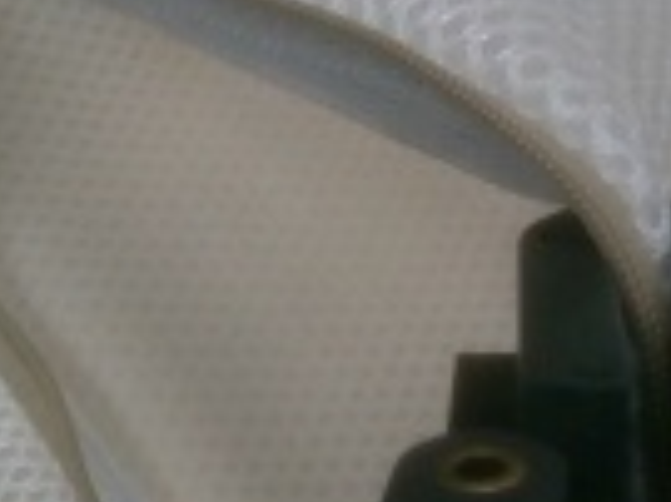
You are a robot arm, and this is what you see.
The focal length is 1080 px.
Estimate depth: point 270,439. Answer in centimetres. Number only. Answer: 18.5
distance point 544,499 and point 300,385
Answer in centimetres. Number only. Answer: 12.5
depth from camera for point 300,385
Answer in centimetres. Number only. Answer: 18.8
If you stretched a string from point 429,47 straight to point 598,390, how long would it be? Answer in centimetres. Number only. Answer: 4.1
